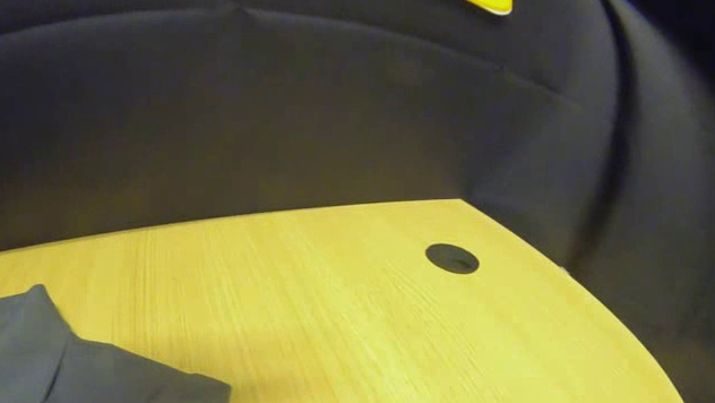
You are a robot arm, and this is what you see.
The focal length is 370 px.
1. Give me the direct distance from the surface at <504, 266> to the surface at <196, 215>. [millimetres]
311
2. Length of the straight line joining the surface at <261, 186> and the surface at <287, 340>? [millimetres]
187
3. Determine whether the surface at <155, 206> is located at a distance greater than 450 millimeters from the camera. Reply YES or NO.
NO
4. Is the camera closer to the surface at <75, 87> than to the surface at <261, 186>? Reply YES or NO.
YES
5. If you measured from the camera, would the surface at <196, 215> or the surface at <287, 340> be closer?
surface at <287, 340>
